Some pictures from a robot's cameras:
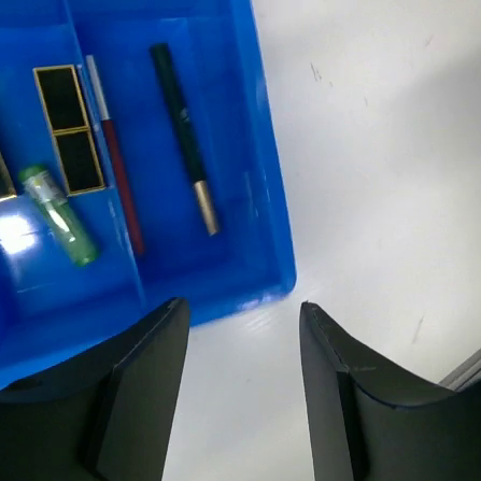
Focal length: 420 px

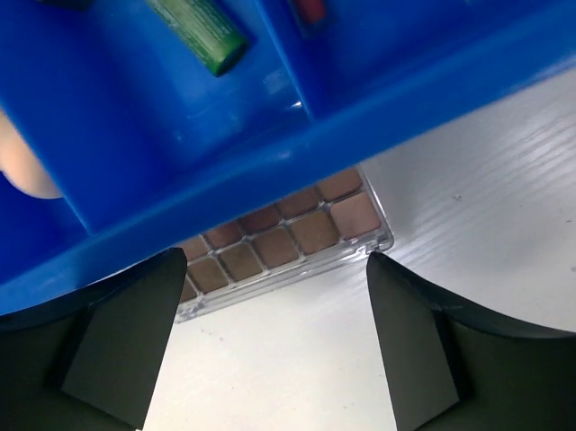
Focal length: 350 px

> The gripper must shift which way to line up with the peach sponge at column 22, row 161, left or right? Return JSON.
{"result": "left"}
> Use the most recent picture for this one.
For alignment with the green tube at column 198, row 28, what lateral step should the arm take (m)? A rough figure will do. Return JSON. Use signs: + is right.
{"right_m": -0.03}
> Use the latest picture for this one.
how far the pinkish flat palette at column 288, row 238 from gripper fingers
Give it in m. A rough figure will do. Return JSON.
{"result_m": 0.02}
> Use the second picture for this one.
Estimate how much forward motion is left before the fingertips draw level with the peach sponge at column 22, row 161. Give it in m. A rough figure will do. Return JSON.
{"result_m": 0.02}
